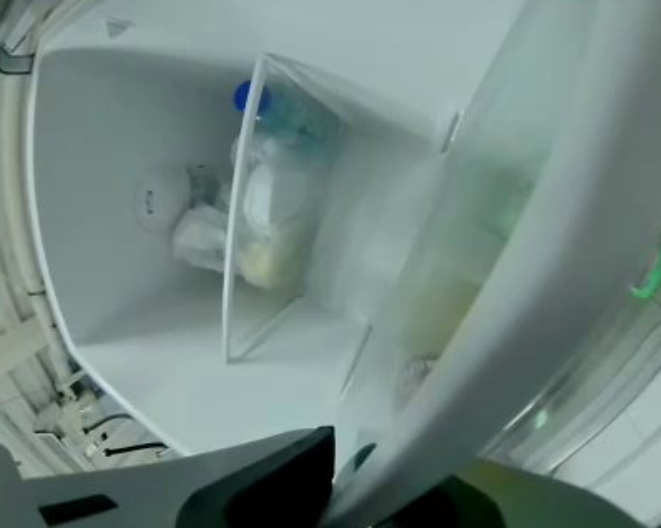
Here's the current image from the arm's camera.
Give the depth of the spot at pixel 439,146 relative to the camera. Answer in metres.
0.412 metres.
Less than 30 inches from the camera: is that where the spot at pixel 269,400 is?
Yes.
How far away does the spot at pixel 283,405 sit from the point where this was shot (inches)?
12.9 inches.
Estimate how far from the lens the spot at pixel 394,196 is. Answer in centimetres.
48.4 centimetres.
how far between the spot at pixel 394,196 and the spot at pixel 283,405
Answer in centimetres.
42.2 centimetres.
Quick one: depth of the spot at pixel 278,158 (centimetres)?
33.9 centimetres.
